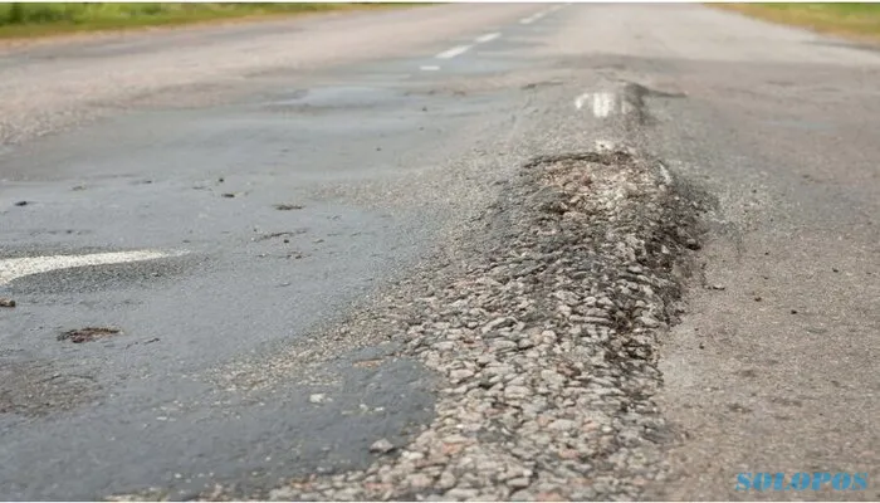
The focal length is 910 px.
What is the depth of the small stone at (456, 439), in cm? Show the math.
Opposite edges: (443, 439), (469, 439)
True span ≈ 6.9 cm
Span in pixels = 469 - 443 = 26 px
Depth = focal length · true span / span in pixels = 910 · 6.9 / 26 = 241.5 cm
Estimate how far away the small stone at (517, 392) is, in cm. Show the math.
Opposite edges: (504, 391), (531, 393)
True span ≈ 8.1 cm
Span in pixels = √((531 - 504)² + (393 - 391)²) = 27 px
Depth = focal length · true span / span in pixels = 910 · 8.1 / 27 = 273.0 cm
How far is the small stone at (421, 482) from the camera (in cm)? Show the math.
Opposite edges: (409, 480), (433, 480)
True span ≈ 6.0 cm
Span in pixels = 433 - 409 = 24 px
Depth = focal length · true span / span in pixels = 910 · 6.0 / 24 = 227.5 cm
